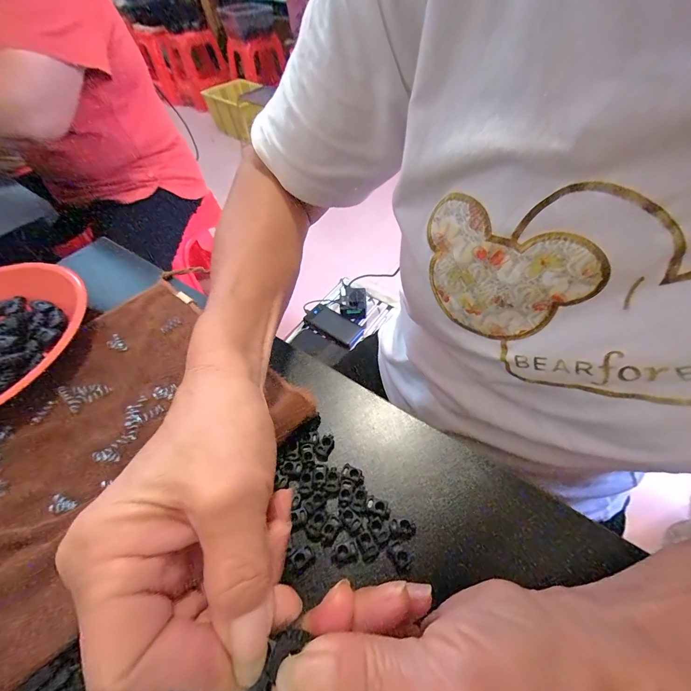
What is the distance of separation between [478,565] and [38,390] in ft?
1.177

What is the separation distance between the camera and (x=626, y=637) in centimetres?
11.6

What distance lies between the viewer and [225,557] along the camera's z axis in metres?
0.112

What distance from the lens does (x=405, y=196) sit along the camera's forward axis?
21.1 cm

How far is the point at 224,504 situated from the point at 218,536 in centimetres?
1.1

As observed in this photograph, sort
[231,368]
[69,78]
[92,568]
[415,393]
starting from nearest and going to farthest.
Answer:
[92,568] → [231,368] → [415,393] → [69,78]

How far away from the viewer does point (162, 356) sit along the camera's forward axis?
286mm

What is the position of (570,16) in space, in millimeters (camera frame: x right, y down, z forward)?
(94, -138, 134)

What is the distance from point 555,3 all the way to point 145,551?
0.878 ft

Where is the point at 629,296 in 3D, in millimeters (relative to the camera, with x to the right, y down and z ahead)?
(143, -25, 161)

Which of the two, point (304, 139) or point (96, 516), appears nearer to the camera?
point (96, 516)

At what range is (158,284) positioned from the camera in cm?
33.8

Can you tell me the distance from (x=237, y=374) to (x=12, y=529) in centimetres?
19.7

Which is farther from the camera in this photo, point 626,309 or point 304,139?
point 304,139

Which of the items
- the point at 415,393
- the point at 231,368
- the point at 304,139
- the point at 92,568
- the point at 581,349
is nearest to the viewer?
the point at 92,568

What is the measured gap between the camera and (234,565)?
0.368 ft

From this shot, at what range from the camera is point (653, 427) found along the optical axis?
177 millimetres

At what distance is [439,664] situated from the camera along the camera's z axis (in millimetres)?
102

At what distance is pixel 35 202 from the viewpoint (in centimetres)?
67.8

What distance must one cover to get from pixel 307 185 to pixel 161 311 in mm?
187

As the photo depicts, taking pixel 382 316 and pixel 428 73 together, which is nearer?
pixel 428 73

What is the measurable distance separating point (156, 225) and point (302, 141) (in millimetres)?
871

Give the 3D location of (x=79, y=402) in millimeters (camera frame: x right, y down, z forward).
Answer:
(-214, 46, 257)
